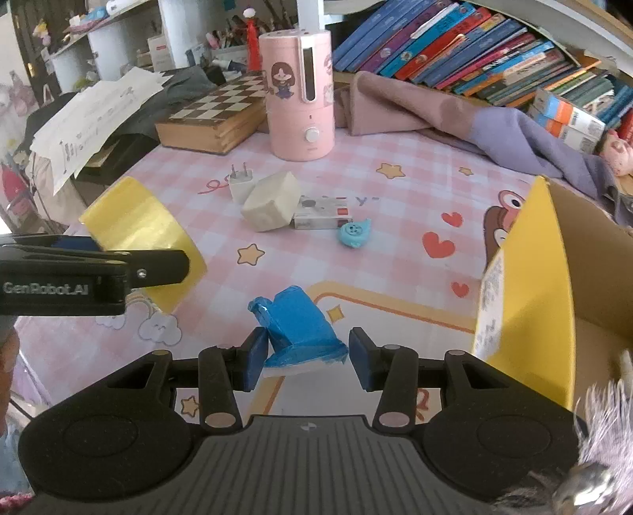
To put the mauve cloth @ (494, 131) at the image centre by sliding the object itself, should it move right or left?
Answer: Left.
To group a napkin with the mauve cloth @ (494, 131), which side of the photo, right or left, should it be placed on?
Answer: Right.
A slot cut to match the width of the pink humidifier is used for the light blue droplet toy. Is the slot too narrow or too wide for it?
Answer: Too wide.
